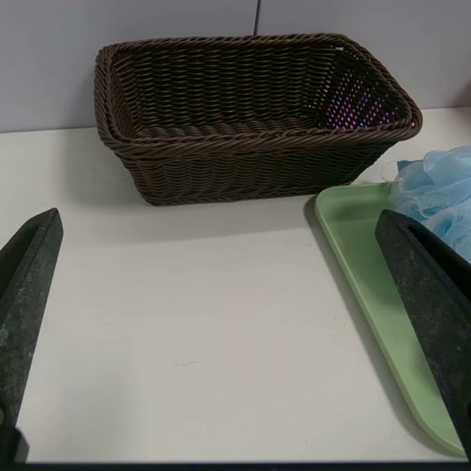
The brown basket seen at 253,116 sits 537 millimetres from the camera.
